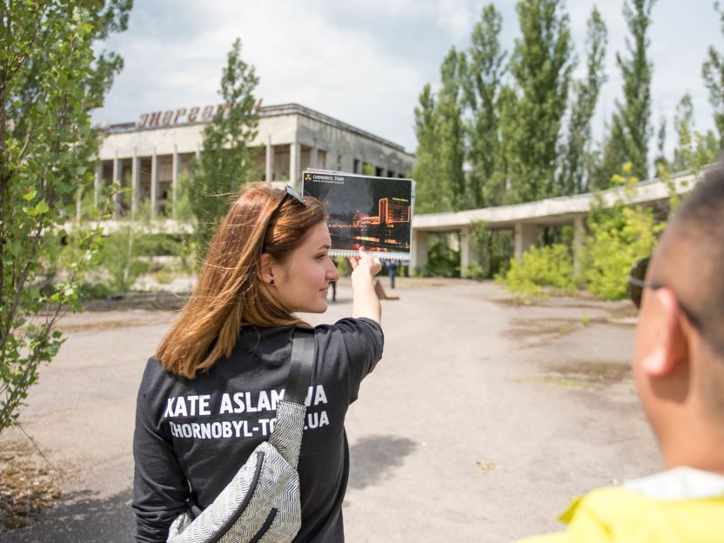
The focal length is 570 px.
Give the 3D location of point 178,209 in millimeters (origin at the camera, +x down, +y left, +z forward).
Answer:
(-2789, 8197, 25767)

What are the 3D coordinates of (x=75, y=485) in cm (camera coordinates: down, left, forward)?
(170, 228, 459)

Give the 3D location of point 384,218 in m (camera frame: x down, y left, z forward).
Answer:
(-0.22, -0.09, 2.33)

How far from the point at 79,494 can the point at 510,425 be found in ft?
14.2

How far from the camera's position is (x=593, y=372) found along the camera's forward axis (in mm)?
9181

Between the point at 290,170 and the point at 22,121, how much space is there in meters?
47.0

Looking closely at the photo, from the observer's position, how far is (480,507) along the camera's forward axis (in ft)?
14.5

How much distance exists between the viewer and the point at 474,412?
6913 millimetres

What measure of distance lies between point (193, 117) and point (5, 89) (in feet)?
179

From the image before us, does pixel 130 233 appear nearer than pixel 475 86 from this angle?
Yes

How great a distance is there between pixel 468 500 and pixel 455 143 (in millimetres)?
35437

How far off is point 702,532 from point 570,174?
37.2 meters

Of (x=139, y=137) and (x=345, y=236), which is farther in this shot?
(x=139, y=137)

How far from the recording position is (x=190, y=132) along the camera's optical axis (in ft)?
178

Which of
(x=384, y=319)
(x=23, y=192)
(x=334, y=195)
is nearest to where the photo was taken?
(x=334, y=195)

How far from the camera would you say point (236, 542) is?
1.49m

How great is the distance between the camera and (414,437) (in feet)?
19.9

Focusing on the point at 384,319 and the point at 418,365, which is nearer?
the point at 418,365

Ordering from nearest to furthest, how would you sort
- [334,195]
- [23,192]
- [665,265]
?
[665,265], [334,195], [23,192]

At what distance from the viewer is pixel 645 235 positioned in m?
13.6

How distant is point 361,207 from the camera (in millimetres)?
2288

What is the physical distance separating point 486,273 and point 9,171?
36.7 m

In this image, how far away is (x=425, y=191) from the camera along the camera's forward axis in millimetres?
41733
